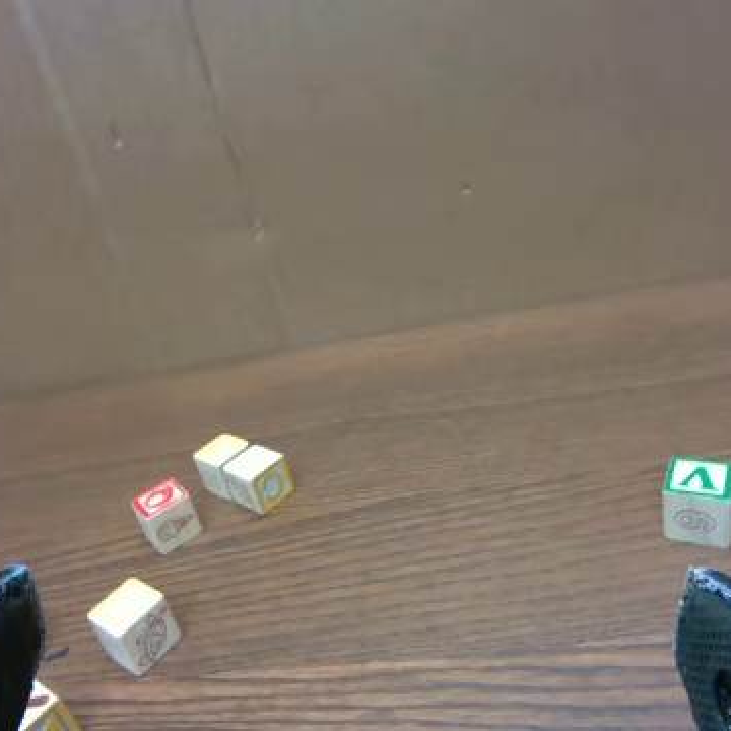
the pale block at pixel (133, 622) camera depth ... 32.4 centimetres
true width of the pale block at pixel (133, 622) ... 3.6 centimetres
